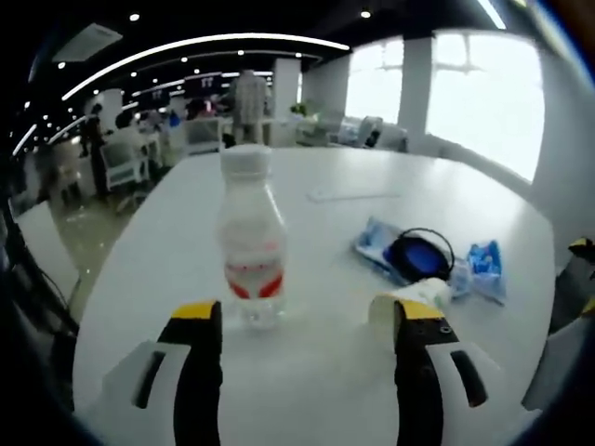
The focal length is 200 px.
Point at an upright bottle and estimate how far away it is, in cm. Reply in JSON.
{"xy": [249, 237], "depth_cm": 12.0}
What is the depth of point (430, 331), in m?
0.07
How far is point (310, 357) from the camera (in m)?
0.16
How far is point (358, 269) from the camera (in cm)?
26.9
